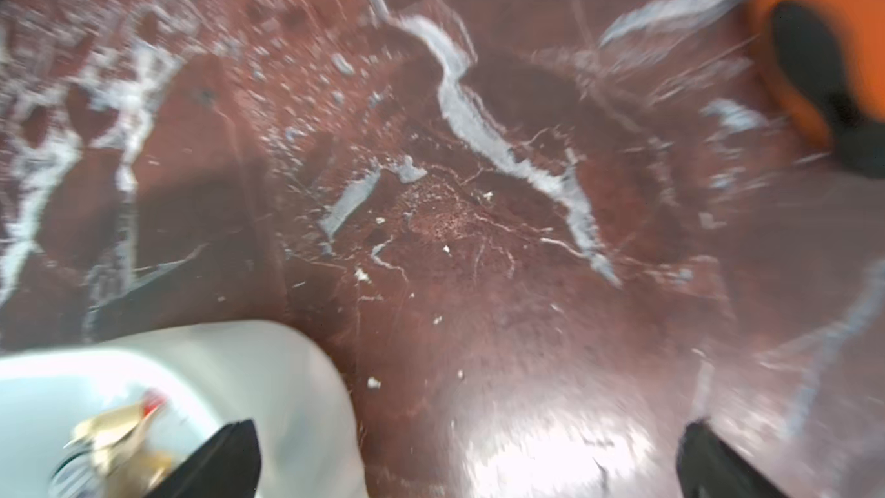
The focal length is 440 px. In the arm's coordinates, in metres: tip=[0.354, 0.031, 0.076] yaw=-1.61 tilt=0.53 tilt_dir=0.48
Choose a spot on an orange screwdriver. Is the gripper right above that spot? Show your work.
Orange screwdriver: at (855, 53)
Going straight down, the gripper lands at: (511, 349)
Error right in the picture ≈ 0.083 m
Error up in the picture ≈ 0.080 m
Picture right, in the arm's axes = (cos(yaw), sin(yaw)) = (cos(-1.61), sin(-1.61)) = (-0.039, -0.999)
Picture up, in the arm's axes = (-sin(yaw), cos(yaw)) = (0.999, -0.039)
Move = error right * picture right + error up * picture up = 0.083 * (-0.039, -0.999) + 0.080 * (0.999, -0.039) = (0.077, -0.086) m
Goal = tip + move = (0.354, 0.031) + (0.077, -0.086) = (0.431, -0.055) m
Length of the move = sqrt(0.077^2 + (-0.086)^2) = 0.115 m
Lined up (within 0.02 m)? 0.115 >= 0.02, so no
